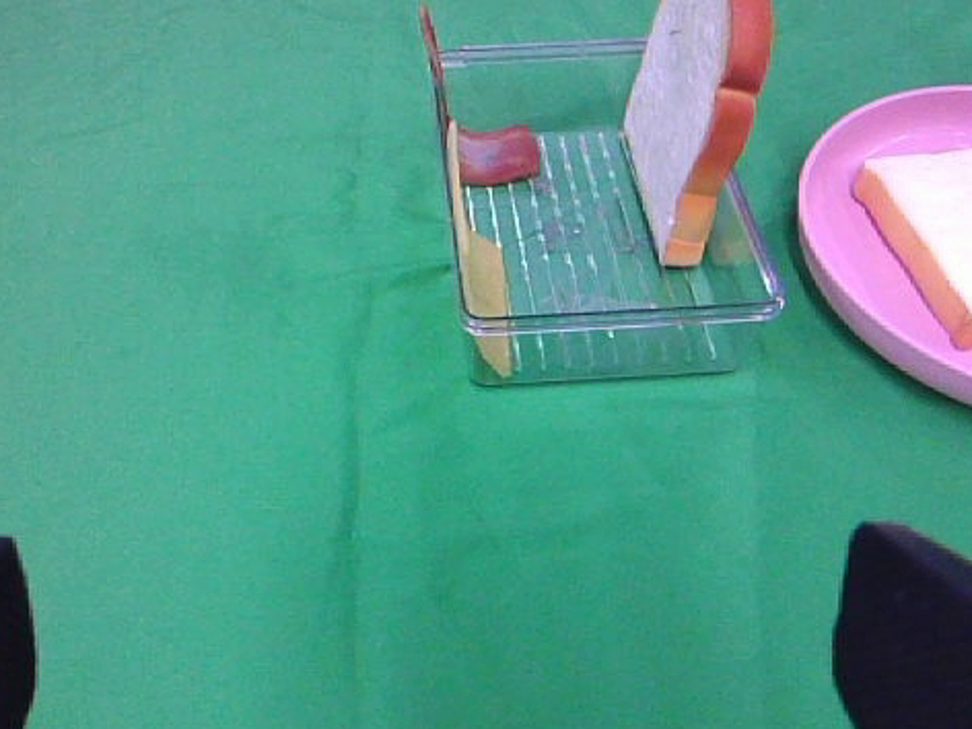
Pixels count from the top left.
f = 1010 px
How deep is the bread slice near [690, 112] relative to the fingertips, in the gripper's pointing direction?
About 0.346 m along the axis.
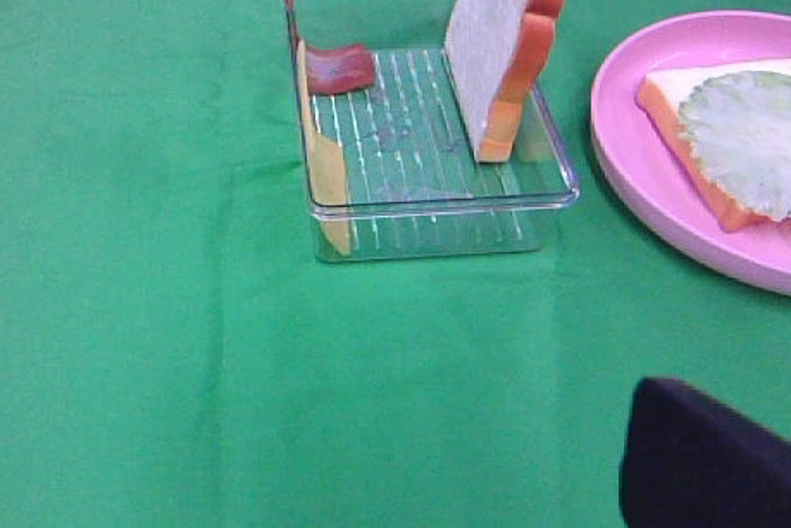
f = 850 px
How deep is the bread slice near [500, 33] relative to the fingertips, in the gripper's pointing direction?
About 0.346 m along the axis.
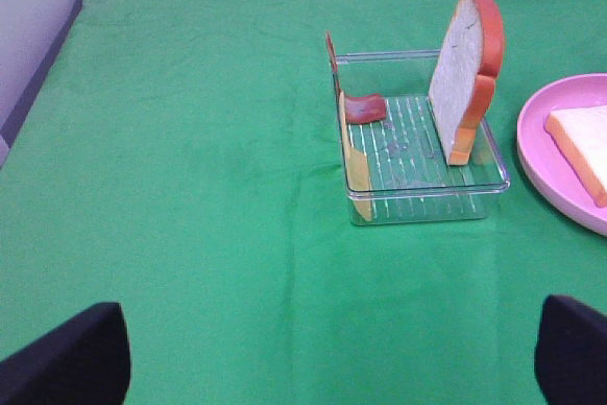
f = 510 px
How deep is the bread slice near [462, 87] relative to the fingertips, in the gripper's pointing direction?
About 0.346 m along the axis.
